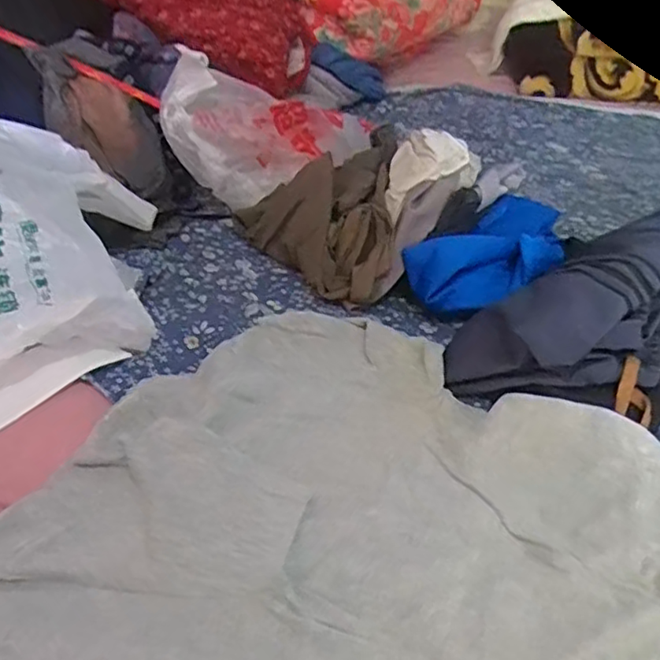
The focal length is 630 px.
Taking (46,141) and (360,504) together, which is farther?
(46,141)

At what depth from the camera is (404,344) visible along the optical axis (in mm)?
603

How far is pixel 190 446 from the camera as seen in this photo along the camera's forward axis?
497mm

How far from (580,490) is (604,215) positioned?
56.5 centimetres

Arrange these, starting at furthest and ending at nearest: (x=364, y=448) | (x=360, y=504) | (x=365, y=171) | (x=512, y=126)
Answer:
(x=512, y=126), (x=365, y=171), (x=364, y=448), (x=360, y=504)

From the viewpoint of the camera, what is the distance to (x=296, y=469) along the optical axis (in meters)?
0.494

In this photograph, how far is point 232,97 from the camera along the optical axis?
826 millimetres

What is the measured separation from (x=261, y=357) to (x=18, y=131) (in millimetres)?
371

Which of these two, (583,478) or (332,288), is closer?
(583,478)

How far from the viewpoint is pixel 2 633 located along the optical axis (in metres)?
0.413

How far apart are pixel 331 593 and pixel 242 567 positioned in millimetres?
63

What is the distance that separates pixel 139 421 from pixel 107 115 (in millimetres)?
507

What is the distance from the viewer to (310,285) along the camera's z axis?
2.464 feet

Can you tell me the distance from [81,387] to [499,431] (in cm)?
37.5

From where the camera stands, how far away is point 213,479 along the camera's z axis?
18.79 inches

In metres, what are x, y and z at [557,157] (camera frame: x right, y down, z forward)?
(0.397, -0.302, 1.098)

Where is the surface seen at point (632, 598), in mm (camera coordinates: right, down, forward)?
(187, 166, 389)

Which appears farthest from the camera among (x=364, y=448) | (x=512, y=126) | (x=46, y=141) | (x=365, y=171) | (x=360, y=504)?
(x=512, y=126)

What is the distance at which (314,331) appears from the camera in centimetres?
63.7

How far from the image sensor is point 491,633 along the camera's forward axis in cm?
38.5

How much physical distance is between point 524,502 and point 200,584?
23.9 cm

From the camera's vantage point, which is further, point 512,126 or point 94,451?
point 512,126

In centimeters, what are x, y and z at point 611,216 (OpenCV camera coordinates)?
(40.3, -16.3, 90.0)
